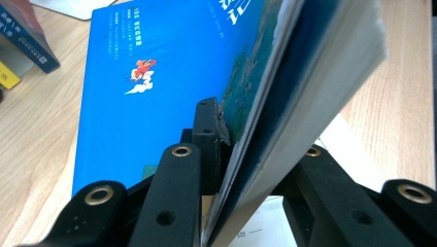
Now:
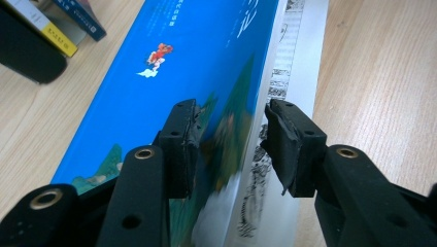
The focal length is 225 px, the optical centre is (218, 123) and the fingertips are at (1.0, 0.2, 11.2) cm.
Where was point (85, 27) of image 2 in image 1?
[32, 56]
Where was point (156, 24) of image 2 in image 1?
[118, 48]
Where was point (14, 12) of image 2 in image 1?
out of view
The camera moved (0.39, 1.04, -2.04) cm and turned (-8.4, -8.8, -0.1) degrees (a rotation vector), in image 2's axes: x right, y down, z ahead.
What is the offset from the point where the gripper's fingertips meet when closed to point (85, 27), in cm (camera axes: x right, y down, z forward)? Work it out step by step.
Same point in image 1: (32, 56)
Lens distortion: small
Without the rotation = (32, 56) rotated by (8.4, 8.8, 0.1) degrees = (76, 27)
Shift in x = 76 - 85 = -9 px, too small to triangulate
Depth ~ 23.9 cm
Right of the camera ~ -14.4 cm
Down from the camera ~ -10.4 cm
Offset = (right, down, depth) - fingertips = (-14.4, -10.4, 23.9) - (1.0, 0.2, 11.2) = (-15.4, -10.6, 12.7) cm
Would closing now pinch that exact spot? no
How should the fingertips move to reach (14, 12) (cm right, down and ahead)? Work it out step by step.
Same point in image 1: out of view, so can't triangulate
Depth ~ 20.3 cm
Right of the camera = (x - centre x) * depth / focal length = (14 - 218) * 20.3 / 225 = -18.4 cm
Down from the camera = (y - centre y) * depth / focal length = (12 - 123) * 20.3 / 225 = -10.0 cm
Offset = (right, down, depth) - fingertips = (-18.4, -10.0, 20.3) - (1.0, 0.2, 11.2) = (-19.4, -10.2, 9.1) cm
Would closing now pinch that exact spot? no
